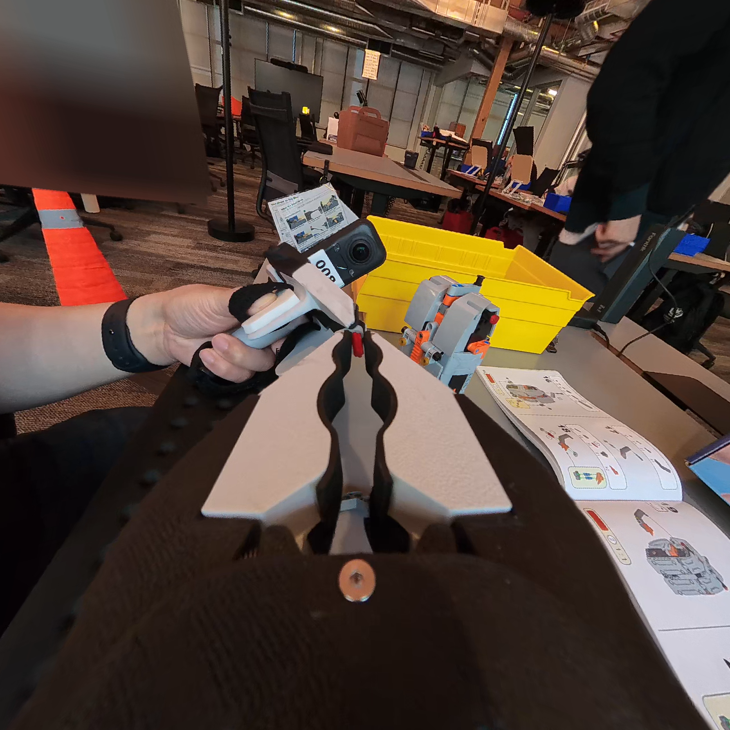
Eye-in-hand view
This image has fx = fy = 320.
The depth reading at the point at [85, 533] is 16 cm.
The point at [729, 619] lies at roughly 20 cm from the camera.
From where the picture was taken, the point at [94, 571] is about 15 cm away.
